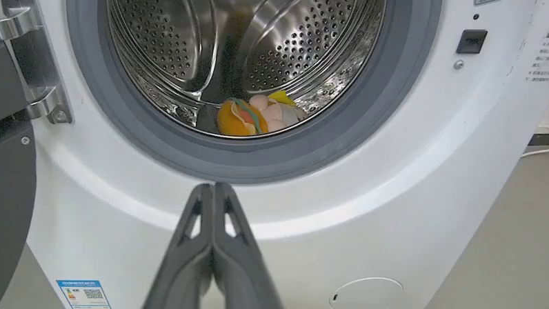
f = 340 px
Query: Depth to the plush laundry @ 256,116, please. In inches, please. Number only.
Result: 23.0
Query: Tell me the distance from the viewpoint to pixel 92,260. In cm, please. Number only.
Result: 44.4
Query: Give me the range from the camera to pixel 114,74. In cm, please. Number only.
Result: 33.3
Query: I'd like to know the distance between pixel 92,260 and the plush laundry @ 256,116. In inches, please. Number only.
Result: 13.7
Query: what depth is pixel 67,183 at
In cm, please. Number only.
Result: 36.4
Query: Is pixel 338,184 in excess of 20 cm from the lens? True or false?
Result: true
